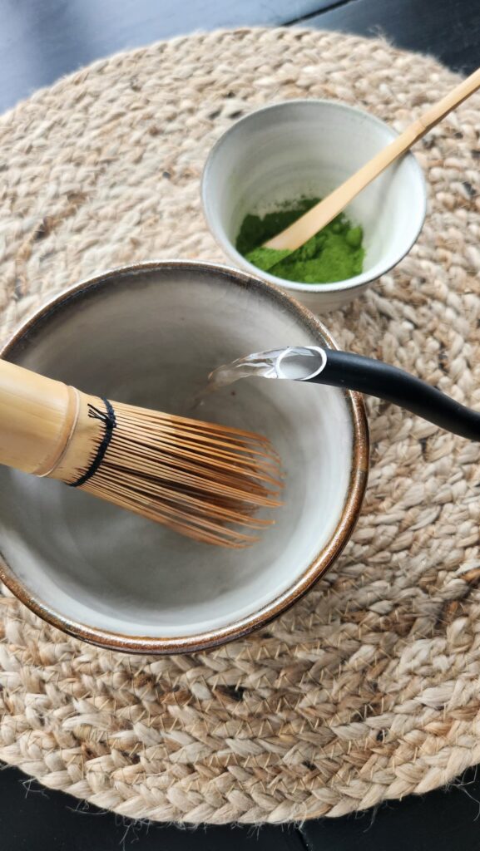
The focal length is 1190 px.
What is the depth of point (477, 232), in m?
0.458
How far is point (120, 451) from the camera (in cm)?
36.5
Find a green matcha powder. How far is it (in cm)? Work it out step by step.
Pixel: (308, 258)
Endpoints: (238, 236), (363, 256)
Span in pixels = √((363 - 238)² + (256 - 236)²) = 127 px
True span ≈ 4.9 cm
Depth = focal length · true span / span in pixels = 1190 · 4.9 / 127 = 45.9 cm
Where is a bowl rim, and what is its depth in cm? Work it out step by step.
Pixel: (301, 285)
Endpoints: (209, 154), (410, 249)
Span in pixels = √((410 - 209)² + (249 - 154)²) = 222 px
True span ≈ 7.9 cm
Depth = focal length · true span / span in pixels = 1190 · 7.9 / 222 = 42.3 cm
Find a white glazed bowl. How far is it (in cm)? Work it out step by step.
Pixel: (313, 171)
Endpoints: (212, 149), (422, 223)
Span in pixels = √((422 - 212)² + (223 - 149)²) = 223 px
True span ≈ 8.5 cm
Depth = focal length · true span / span in pixels = 1190 · 8.5 / 223 = 45.4 cm
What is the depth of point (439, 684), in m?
0.409
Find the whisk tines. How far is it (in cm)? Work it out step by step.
Pixel: (189, 475)
Endpoints: (106, 450), (280, 503)
Span in pixels = √((280 - 106)² + (503 - 450)²) = 182 px
True span ≈ 5.9 cm
Depth = focal length · true span / span in pixels = 1190 · 5.9 / 182 = 38.6 cm
